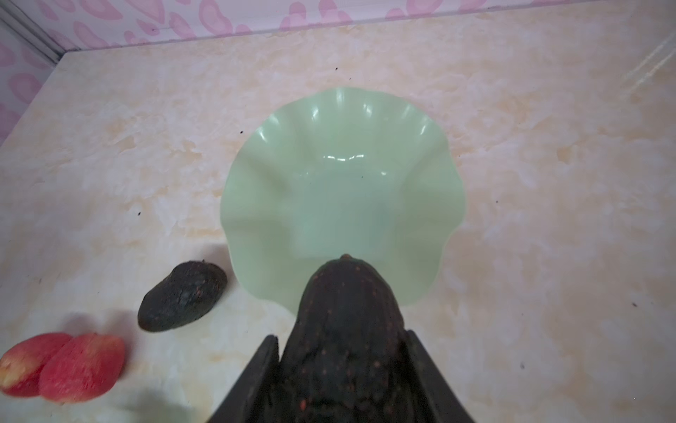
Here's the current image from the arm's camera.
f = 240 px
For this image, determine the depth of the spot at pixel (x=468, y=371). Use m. 0.208 meters
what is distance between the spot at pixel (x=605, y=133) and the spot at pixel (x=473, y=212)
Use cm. 17.6 centimeters
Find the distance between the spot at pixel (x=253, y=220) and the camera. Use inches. 9.8 inches
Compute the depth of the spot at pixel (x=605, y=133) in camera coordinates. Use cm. 26.6 centimeters
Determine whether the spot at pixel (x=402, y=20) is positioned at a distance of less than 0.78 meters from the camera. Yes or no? yes
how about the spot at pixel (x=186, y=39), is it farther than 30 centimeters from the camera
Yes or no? yes
